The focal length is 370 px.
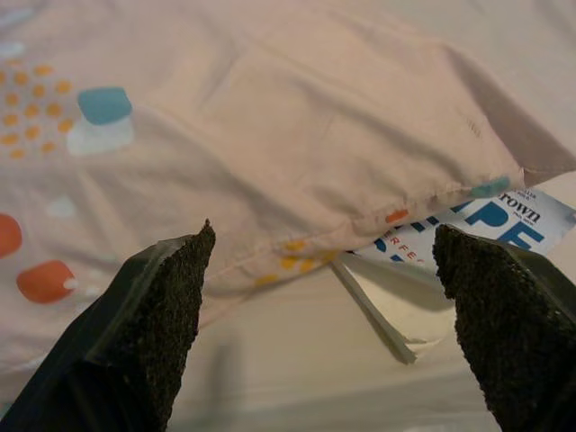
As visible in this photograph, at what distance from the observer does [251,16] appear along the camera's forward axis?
9.28 inches

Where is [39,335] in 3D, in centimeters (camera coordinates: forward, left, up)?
(18.1, 12.4, -6.1)

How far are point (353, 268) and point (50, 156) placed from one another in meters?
0.229

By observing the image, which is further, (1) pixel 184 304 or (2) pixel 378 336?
(2) pixel 378 336

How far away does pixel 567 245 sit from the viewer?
1.149 ft

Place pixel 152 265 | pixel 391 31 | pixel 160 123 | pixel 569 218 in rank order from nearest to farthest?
pixel 152 265 < pixel 160 123 < pixel 391 31 < pixel 569 218

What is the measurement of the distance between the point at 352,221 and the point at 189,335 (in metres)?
0.169

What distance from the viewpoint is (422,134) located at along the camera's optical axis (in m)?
0.232

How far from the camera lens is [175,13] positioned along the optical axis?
0.234 metres

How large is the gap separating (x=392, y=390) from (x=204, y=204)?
219 mm

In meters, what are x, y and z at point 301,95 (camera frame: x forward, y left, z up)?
(0.220, -0.009, 0.072)

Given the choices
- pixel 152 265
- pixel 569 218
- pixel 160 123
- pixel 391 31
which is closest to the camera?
pixel 152 265

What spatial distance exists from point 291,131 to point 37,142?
0.433 feet

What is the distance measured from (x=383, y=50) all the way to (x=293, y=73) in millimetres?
68

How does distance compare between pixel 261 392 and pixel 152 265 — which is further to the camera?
pixel 261 392

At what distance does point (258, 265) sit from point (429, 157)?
131 mm

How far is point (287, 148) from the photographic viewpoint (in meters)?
0.216

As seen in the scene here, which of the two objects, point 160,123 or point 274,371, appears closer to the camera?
point 160,123

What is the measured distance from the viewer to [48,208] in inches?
7.01

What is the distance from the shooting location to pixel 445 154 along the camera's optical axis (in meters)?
0.237

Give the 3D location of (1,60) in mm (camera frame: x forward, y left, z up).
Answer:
(198, 156, 84)

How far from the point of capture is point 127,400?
0.199 ft

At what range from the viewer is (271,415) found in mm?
281
